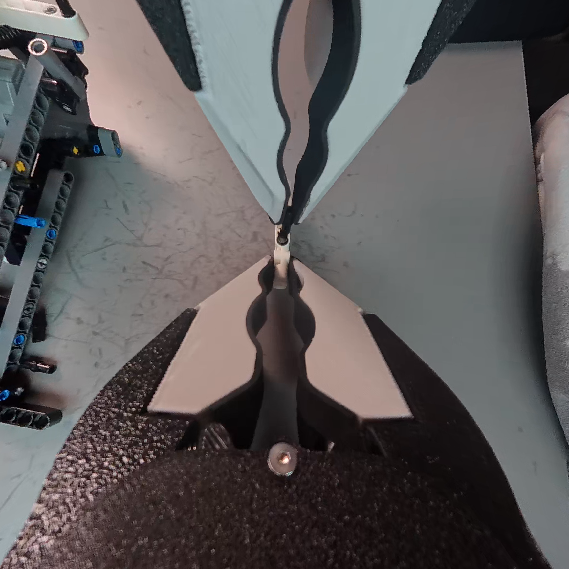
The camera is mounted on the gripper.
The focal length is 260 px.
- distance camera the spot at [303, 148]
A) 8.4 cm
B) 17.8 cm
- B
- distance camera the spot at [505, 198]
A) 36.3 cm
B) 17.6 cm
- B
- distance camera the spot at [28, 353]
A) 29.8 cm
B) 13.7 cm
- B
